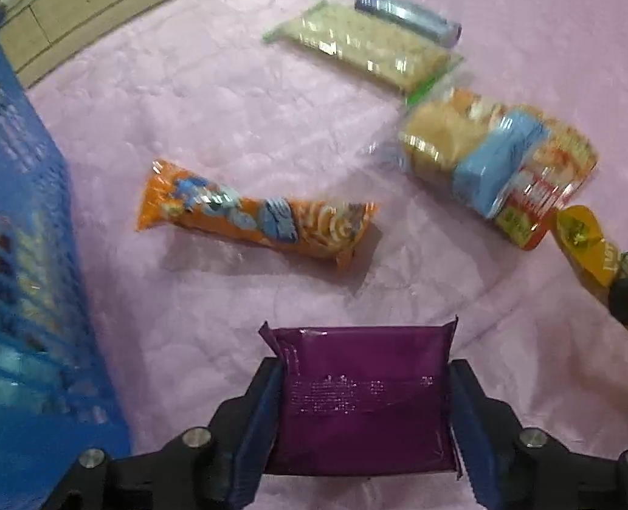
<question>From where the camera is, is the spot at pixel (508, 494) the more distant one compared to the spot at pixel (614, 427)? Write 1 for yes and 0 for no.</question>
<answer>0</answer>
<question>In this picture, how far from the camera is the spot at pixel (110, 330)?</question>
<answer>16.1 centimetres</answer>
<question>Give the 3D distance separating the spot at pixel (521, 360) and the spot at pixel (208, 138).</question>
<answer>19.8 centimetres</answer>
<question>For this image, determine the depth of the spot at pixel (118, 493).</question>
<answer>6.3 centimetres</answer>
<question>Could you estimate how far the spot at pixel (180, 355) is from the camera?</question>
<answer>15.2 centimetres</answer>
